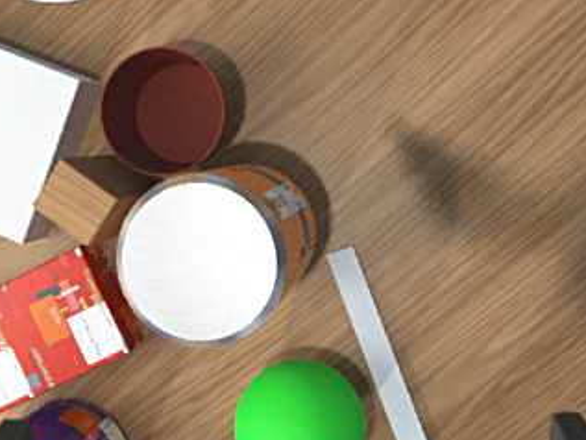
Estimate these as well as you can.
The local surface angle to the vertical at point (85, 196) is 90°.
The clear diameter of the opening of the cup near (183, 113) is 6.2 centimetres.
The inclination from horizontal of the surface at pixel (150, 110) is 0°.
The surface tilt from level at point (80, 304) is 0°.
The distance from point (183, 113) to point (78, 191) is 8.3 centimetres.
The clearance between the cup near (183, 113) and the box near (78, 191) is 0.9 centimetres.
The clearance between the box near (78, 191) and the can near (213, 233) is 1.6 centimetres.
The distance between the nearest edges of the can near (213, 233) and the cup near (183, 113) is 0.4 centimetres.
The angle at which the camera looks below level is 80°.
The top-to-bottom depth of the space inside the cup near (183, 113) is 4.0 centimetres.
